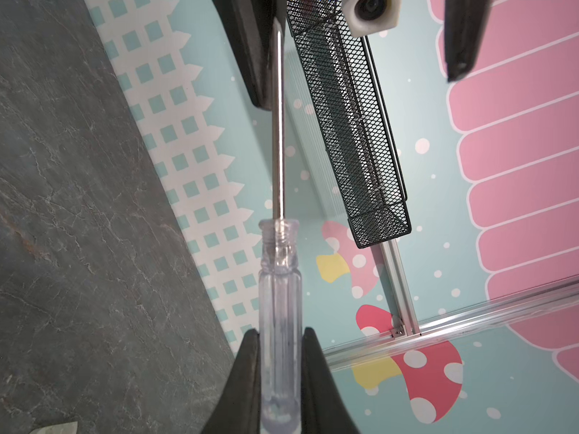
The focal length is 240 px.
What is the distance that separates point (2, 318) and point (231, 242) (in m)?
0.388

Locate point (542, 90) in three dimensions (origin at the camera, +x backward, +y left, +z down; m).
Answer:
(-0.509, -0.519, -0.243)

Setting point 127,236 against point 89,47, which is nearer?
point 127,236

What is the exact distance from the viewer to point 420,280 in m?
0.601

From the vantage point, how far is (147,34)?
0.469 metres

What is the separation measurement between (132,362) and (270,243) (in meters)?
0.344

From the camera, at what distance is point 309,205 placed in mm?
559

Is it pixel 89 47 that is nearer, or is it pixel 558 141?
pixel 89 47

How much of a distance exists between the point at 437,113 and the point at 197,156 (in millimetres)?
521

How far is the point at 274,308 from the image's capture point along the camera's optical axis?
8.5cm

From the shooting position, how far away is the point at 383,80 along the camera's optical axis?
501mm

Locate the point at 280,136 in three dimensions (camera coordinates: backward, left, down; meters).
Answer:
(-0.097, 0.004, -0.031)

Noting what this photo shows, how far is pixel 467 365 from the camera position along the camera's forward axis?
52.3 cm

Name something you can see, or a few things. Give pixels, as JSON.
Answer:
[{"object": "black basket", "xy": [353, 131]}]

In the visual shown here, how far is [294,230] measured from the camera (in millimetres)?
92

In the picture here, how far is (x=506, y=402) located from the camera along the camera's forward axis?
17.65 inches

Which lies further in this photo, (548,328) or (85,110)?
(548,328)

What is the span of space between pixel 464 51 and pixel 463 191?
589 mm
